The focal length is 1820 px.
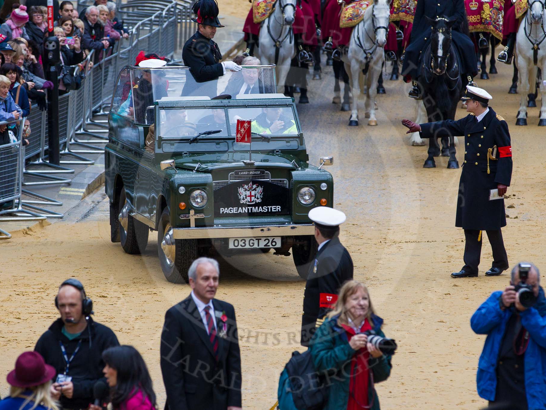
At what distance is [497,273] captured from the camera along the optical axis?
68.8 ft

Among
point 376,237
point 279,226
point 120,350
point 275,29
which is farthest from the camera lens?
point 275,29

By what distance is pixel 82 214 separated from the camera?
2971 centimetres

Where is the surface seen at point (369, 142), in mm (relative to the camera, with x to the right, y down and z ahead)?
(2081, -1340, 39371)

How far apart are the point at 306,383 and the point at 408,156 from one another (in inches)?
1065

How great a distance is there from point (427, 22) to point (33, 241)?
12.4 metres

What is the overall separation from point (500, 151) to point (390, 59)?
2261cm

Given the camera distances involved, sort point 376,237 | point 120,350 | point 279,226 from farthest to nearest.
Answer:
point 376,237, point 279,226, point 120,350

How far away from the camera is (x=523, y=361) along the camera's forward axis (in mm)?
10958

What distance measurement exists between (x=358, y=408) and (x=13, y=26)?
22.9 meters

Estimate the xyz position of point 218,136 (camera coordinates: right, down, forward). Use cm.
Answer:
(-65, -82, 2177)

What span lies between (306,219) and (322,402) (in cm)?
985

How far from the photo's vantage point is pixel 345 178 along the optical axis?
3394cm

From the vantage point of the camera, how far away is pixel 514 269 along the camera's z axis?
35.3 feet

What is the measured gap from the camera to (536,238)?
2498cm

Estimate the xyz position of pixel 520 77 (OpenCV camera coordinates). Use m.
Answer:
(5.41, -2.79, 39.90)

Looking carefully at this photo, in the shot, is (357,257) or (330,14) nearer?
(357,257)

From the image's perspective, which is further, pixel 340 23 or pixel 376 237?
pixel 340 23

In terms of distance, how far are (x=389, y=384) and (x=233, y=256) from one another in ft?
33.0

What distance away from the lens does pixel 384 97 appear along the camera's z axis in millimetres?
48526

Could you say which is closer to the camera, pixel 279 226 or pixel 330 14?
pixel 279 226

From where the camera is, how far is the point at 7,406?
9424 millimetres

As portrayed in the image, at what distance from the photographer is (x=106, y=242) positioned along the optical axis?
1034 inches
